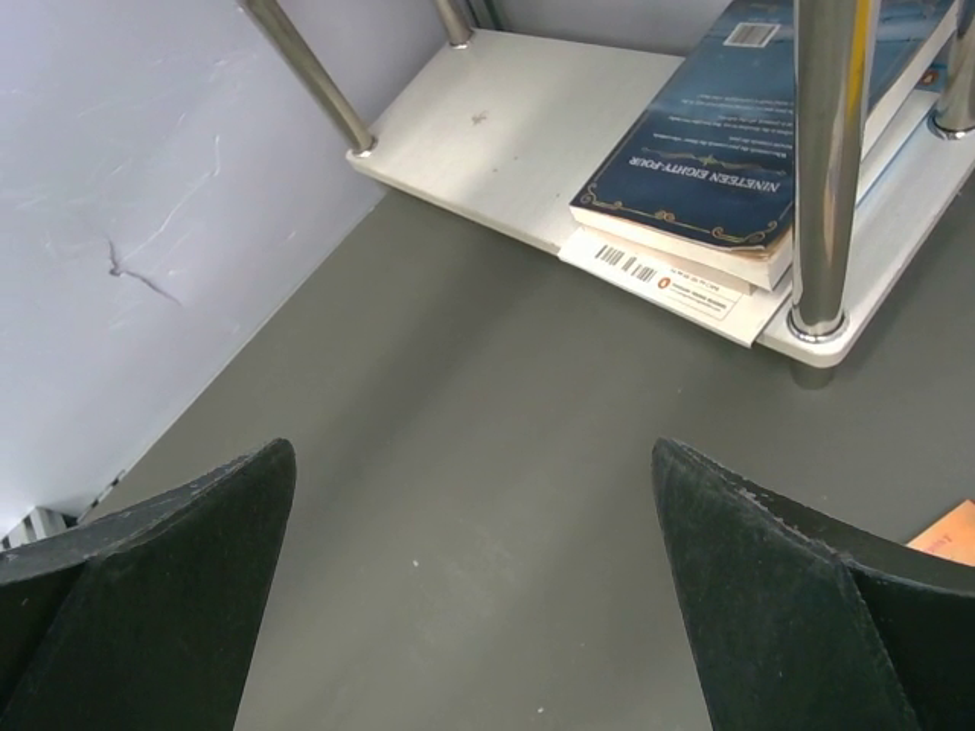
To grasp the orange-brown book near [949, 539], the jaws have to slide right.
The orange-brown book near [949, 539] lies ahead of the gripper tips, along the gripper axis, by 53 mm.
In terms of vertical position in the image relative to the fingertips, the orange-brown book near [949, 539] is further down.
